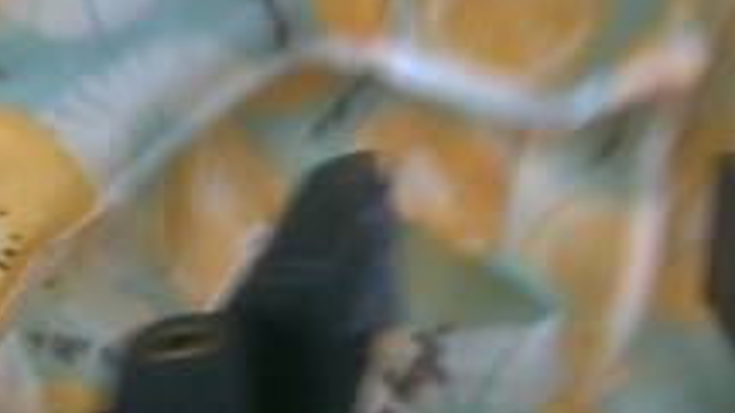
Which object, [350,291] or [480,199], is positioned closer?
[350,291]

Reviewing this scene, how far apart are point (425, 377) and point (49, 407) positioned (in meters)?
0.079

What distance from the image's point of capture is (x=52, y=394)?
17.0 centimetres

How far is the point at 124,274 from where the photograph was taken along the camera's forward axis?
0.180m

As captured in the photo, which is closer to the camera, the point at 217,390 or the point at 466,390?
the point at 217,390

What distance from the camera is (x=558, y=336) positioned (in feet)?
0.515

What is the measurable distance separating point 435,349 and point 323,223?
0.085 m

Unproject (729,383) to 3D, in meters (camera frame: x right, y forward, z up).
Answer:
(0.071, 0.139, -0.035)

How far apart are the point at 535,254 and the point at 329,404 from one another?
0.097 metres

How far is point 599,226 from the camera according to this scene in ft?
0.518

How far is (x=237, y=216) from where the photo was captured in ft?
0.583

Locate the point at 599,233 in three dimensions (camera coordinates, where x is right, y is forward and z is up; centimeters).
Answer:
(5.1, 15.8, -0.6)

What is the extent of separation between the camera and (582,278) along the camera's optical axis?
157 millimetres

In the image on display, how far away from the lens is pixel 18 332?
17.7 cm

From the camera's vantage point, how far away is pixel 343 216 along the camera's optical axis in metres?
0.085

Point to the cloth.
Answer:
[97,5]

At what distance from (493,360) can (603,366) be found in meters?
0.023

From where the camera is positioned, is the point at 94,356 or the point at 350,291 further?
the point at 94,356
